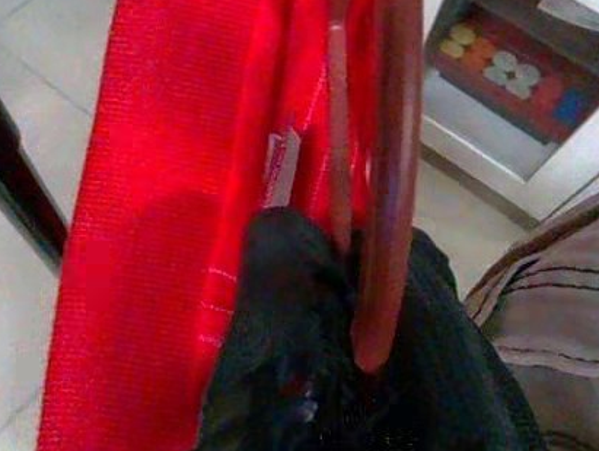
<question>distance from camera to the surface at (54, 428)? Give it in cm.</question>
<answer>9.7 cm.</answer>
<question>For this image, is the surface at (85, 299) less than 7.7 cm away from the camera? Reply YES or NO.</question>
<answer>NO.</answer>
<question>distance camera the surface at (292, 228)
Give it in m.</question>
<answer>0.085 m.</answer>
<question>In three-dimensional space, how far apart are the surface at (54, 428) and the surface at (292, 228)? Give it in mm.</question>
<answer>52 mm.</answer>
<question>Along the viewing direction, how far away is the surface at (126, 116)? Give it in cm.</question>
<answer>11.0 cm.</answer>
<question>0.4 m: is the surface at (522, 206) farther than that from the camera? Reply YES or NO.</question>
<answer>YES.</answer>
